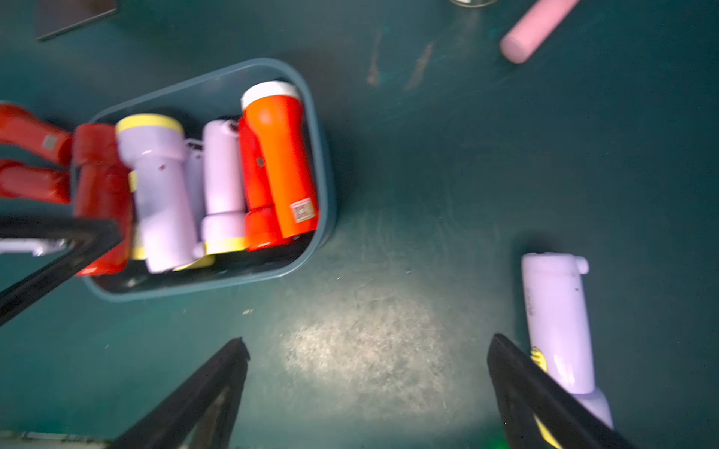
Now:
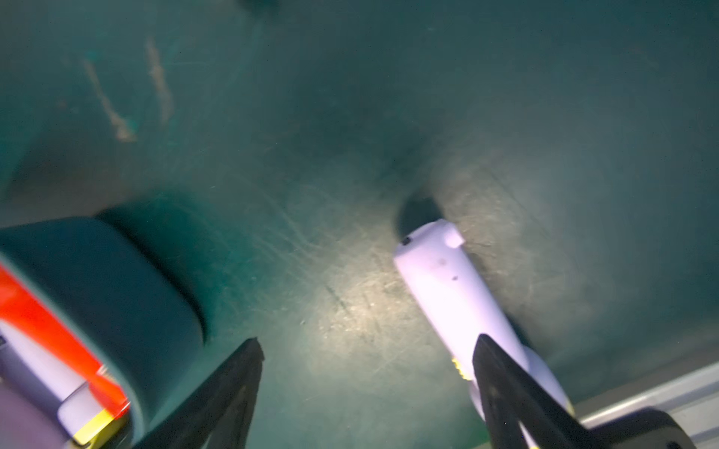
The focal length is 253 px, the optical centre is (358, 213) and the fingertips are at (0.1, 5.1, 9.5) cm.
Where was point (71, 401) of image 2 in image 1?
[220, 217]
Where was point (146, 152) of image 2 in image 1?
[378, 98]
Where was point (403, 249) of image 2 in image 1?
[537, 255]
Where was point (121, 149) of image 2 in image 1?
[362, 86]
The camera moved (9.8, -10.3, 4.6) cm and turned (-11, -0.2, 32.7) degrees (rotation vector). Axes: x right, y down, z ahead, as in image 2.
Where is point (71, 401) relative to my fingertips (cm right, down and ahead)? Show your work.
Same point in image 1: (220, 217)
Lens distortion: small
With the camera's turn undone = (220, 217) rotated by (11, 0.2, -32.7) degrees = (233, 244)
Disparity in x = 233 − 71 = 162 px
Pixels from centre = 233 − 358 = -125 px
Depth = (focal length × move right − pixels from centre × move ahead) / disparity = (253 × 9.8 − (-125) × 4.6) / 162 = (2479.4 − (-575)) / 162 = 3054.4 / 162 = 18.9 cm
Right of the camera ≈ -21.5 cm
Down from the camera ≈ 13.2 cm
From the fingertips = (right, down, depth) − fingertips = (-21.5, 13.2, 18.9) − (0.1, 5.1, 9.5) = (-21.6, 8.1, 9.4) cm
Between the fingers? no
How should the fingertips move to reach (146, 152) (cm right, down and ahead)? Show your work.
Same point in image 1: (378, 98)
Lens distortion: small
With the camera's turn undone = (378, 98) rotated by (11, 0.2, -32.7) degrees = (294, 44)
Disparity in x = 294 − 146 = 148 px
Pixels from centre = 294 − 358 = -64 px
Depth = (focal length × move right − pixels from centre × move ahead) / disparity = (253 × 9.8 − (-64) × 4.6) / 148 = (2479.4 − (-294.4)) / 148 = 2773.8 / 148 = 18.7 cm
Right of the camera ≈ -15.8 cm
Down from the camera ≈ -4.2 cm
From the fingertips = (right, down, depth) − fingertips = (-15.8, -4.2, 18.7) − (0.1, 5.1, 9.5) = (-15.9, -9.3, 9.2) cm
Between the fingers? no
